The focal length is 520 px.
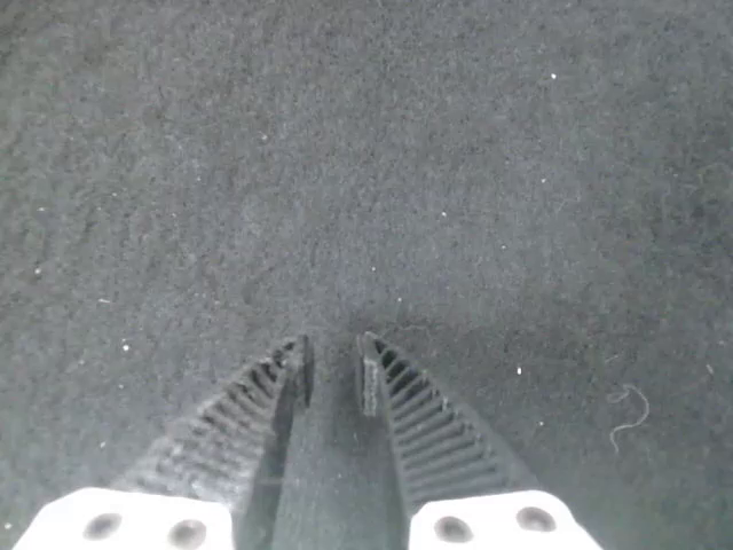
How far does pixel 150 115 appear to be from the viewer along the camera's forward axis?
0.472 ft

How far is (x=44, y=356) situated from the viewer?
0.460ft

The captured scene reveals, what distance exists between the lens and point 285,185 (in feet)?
0.465

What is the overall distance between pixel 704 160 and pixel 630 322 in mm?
48

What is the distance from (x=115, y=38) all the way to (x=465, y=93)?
0.319ft

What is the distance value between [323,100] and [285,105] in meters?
0.011

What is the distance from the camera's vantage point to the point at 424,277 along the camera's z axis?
140mm

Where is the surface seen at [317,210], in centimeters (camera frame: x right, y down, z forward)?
(-1.2, -1.6, 14.1)

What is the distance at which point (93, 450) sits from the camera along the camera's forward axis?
134 mm

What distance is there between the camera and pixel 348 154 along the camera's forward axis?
0.466 ft

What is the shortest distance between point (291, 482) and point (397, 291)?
0.183ft

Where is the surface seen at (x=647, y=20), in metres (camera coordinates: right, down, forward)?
(0.079, -0.069, 0.143)

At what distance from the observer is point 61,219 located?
0.143 metres

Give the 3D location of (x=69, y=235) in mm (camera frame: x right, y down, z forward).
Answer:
(-80, -10, 142)

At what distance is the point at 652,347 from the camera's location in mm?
139

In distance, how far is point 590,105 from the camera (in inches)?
5.59

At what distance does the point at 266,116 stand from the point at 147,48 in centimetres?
3.7

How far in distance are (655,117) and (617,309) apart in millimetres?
53
